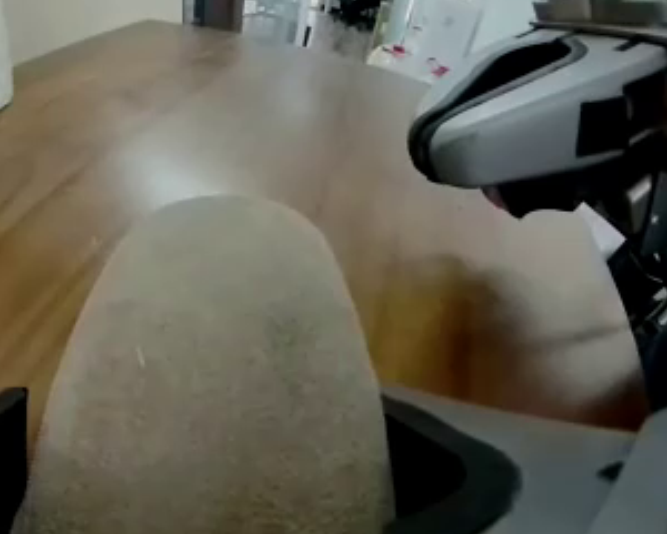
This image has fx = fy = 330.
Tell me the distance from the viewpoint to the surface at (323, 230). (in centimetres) 18.7
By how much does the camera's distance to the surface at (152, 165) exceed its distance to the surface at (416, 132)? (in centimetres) 5.0
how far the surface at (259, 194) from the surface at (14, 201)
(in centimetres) 14.2
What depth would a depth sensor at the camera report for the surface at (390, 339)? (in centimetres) 15.6
